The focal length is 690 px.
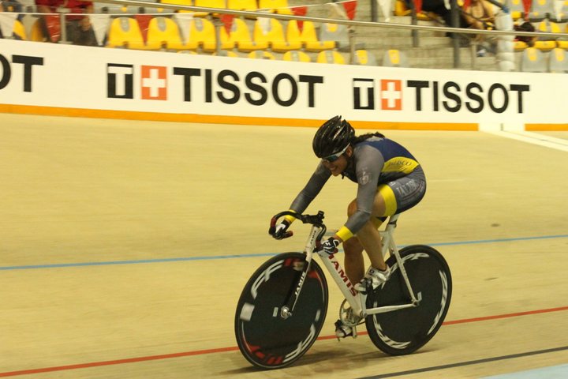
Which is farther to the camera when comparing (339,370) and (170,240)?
(170,240)

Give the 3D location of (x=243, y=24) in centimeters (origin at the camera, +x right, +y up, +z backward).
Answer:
(-56, 228, -957)

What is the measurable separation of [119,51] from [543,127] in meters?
7.37

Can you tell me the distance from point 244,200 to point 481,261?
2.39 m

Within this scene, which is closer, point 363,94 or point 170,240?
point 170,240

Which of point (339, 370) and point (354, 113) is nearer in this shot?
point (339, 370)

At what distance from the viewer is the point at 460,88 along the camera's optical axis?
36.9ft

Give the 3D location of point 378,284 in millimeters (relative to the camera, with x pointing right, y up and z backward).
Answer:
(450, -454, -3309)

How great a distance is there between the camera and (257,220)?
6.28 metres

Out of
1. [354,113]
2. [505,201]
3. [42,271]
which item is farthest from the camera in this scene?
[354,113]

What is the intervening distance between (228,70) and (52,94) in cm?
236

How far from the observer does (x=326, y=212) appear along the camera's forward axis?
6.66 m

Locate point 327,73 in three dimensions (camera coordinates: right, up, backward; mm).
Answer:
(647, 1708, -10242)

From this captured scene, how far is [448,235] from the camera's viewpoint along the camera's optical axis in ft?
20.5

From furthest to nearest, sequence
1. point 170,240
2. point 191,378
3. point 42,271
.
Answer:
1. point 170,240
2. point 42,271
3. point 191,378

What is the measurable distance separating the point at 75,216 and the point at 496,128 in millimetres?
7965

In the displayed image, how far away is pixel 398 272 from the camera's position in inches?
136

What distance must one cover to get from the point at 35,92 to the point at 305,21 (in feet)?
12.7

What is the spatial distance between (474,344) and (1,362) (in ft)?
7.74

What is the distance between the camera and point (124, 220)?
19.3 ft

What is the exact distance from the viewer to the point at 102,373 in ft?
10.3

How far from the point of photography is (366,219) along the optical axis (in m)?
3.03

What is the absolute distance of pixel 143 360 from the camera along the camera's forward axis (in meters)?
3.31
